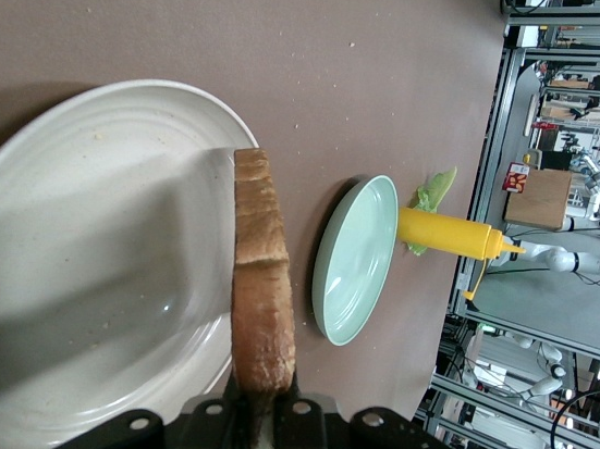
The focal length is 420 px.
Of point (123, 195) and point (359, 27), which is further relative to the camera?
point (359, 27)

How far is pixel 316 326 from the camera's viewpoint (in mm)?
481

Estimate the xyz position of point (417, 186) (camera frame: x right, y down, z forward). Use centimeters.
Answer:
(20.0, -6.5, 72.2)

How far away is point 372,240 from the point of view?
0.547 m

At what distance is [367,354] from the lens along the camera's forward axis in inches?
27.29

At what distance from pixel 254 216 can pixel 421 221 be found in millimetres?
469

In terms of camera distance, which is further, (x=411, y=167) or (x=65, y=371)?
(x=411, y=167)

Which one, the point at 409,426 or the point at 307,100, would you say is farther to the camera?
the point at 307,100

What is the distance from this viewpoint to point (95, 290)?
0.202 metres

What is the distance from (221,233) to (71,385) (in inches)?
4.71

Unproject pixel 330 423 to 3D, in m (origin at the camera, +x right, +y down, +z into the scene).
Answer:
(0.008, 0.055, 0.117)

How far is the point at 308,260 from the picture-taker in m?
0.425

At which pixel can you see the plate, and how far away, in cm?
[71,310], 19.3 cm

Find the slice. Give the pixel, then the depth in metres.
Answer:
[262, 294], 0.123 metres

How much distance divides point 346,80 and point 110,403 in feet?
1.087

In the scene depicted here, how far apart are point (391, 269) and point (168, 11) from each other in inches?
22.08

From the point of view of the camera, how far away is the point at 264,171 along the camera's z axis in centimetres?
18.1

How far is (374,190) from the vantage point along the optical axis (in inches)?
19.43

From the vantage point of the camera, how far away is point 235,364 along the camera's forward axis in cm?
12.3
